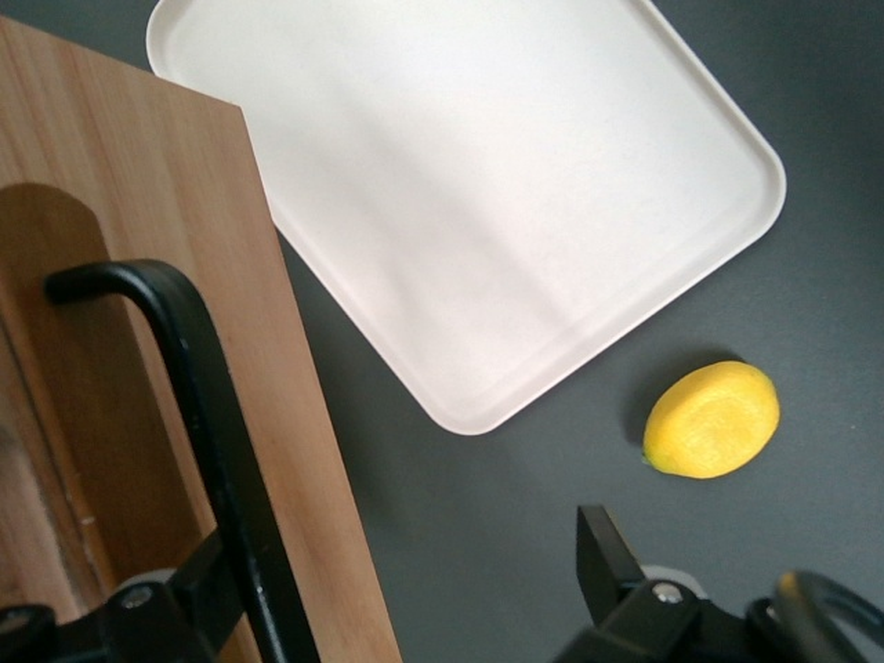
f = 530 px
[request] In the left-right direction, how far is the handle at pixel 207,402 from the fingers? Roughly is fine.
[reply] left by 4 cm
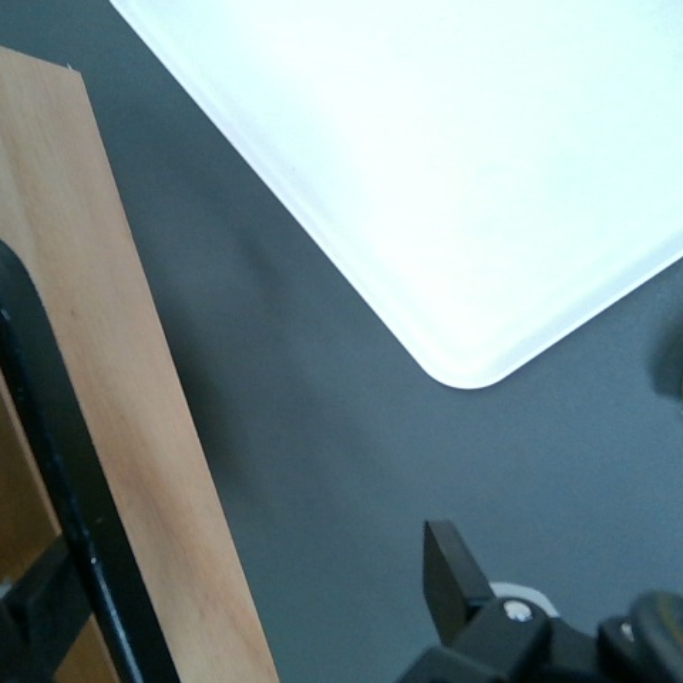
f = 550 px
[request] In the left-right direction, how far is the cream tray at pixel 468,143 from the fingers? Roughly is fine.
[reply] right by 11 cm
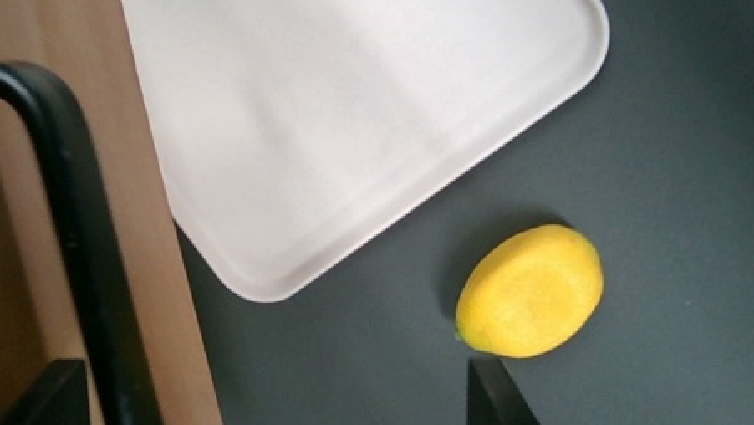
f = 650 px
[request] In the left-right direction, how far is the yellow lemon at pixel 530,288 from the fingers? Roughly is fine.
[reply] right by 12 cm
